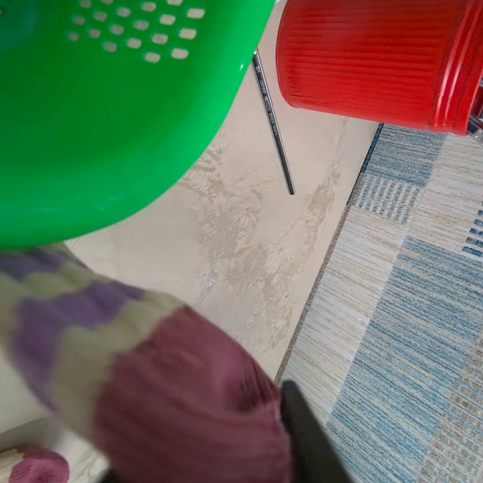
Prompt: displacement to the green plastic basket at column 8, row 39, fingertip origin, gripper axes
Response: left: 3.7 inches; up: 3.8 inches; forward: 3.3 inches

